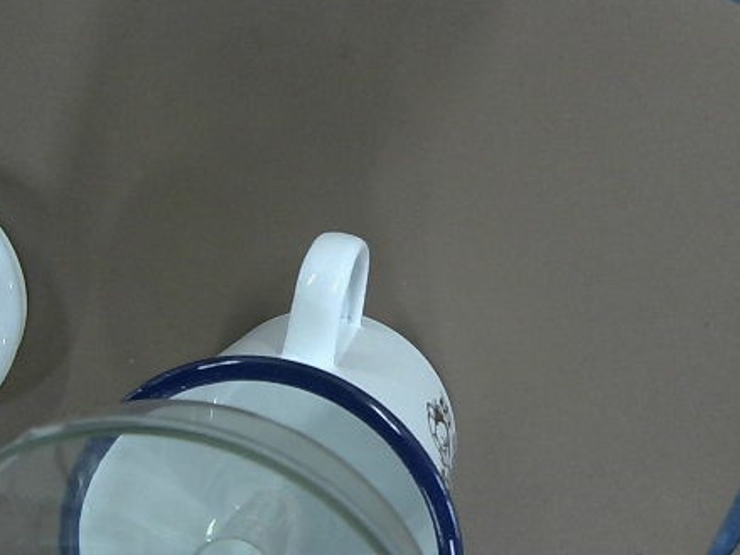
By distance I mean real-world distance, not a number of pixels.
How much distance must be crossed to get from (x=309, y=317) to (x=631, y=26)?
0.151m

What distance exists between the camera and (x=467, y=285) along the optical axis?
0.941 ft

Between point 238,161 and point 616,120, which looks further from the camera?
point 238,161

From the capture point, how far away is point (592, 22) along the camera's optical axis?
10.46 inches

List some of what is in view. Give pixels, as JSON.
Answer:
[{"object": "clear funnel", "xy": [174, 547]}, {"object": "white enamel cup", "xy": [393, 368]}]

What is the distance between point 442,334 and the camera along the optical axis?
29.1 centimetres

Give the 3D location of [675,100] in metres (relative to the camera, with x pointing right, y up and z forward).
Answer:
(0.105, 0.061, 0.266)

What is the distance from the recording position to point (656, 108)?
0.267 meters

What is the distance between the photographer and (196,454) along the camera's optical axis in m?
0.195

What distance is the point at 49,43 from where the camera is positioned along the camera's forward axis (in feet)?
0.971

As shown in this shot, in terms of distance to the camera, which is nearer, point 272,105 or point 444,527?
point 444,527

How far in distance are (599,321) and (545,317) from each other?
0.019m

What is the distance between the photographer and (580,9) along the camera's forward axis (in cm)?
26.6

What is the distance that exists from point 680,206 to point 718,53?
5.3 cm

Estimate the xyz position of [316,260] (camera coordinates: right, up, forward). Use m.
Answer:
(-0.015, 0.005, 0.222)

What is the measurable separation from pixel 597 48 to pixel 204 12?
14.1 cm

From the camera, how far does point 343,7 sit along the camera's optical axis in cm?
27.8

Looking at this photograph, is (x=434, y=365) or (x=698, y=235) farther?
(x=434, y=365)
